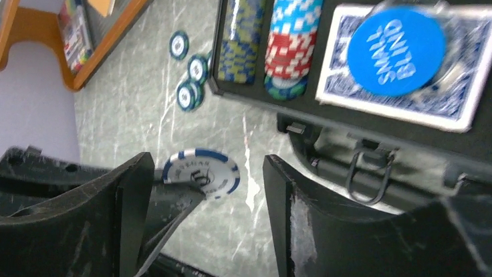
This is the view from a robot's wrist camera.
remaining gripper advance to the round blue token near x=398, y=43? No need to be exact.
0.06 metres.

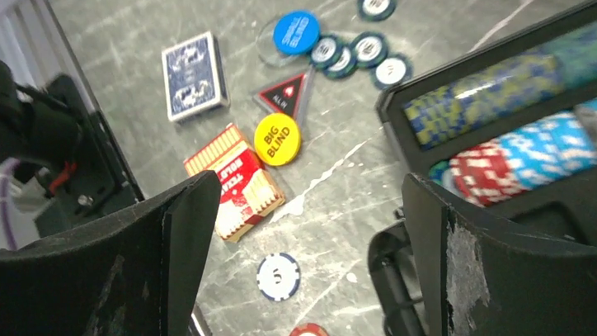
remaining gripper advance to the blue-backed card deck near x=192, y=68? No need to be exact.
0.23 metres.

